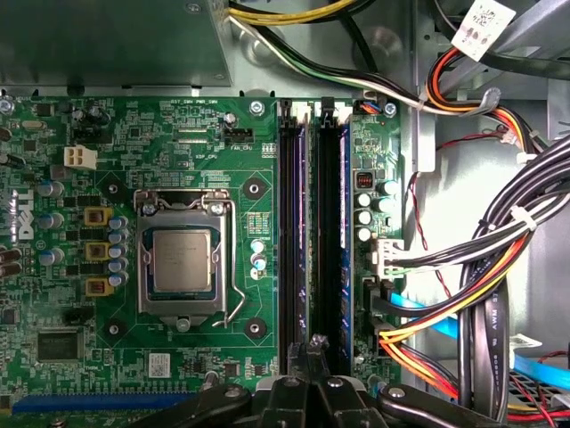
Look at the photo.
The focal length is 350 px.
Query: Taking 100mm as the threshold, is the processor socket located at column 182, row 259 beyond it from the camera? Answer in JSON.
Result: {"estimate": true}
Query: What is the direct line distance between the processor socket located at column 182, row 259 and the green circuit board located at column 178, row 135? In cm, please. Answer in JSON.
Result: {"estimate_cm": 6.6}
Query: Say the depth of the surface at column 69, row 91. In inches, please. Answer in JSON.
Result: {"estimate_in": 7.6}
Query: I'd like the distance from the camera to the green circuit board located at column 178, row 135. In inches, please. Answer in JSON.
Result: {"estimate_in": 7.5}
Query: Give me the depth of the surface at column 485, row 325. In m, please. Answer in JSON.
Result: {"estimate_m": 0.143}
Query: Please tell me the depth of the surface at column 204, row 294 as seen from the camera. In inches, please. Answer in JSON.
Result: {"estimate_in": 7.3}
